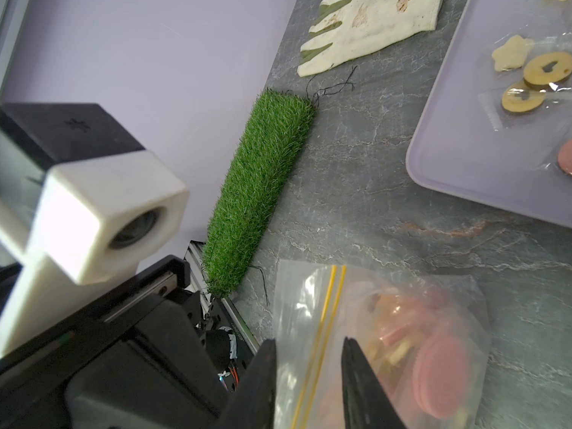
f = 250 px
Compared with the fingertips, the cream glove @ (366, 20) sits off to the side by 87 mm right.
Compared with the fingertips, the yellow zip strip @ (333, 269) sits off to the side by 11 mm right.
For pointing at the cream glove @ (366, 20), the required shift in the wrist image is up.
Seen from the wrist camera, the yellow zip strip @ (333, 269) sits off the gripper axis vertically, at 20 mm up.
Measured along the approach axis, the fingertips are short of the yellow zip strip @ (333, 269) by 22 mm.
The fingertips would come level with the cream glove @ (366, 20) after a forward move of 397 mm.
